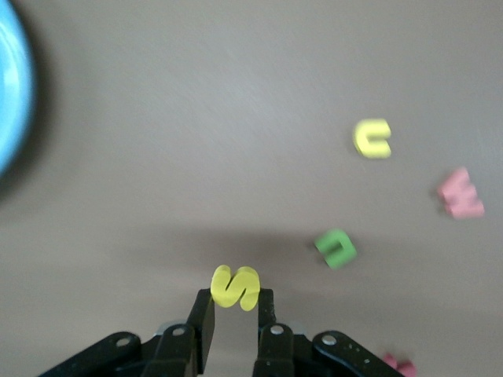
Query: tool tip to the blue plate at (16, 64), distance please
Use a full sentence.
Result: Right now, the blue plate is 8.3 inches from the gripper tips.
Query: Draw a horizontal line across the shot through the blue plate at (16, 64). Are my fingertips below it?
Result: Yes.
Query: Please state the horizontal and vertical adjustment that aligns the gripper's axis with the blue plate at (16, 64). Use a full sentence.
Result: It's 5.8 inches to the left and 5.6 inches up in the gripper's frame.
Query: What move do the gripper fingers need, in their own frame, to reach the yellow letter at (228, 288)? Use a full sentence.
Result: Along the gripper's own axes, the yellow letter at (228, 288) is offset from the fingertips by 0.1 inches to the left, 0.6 inches up and 0.5 inches back.
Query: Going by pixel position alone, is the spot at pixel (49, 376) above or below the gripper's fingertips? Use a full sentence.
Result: In the image, the spot at pixel (49, 376) is below the gripper's fingertips.
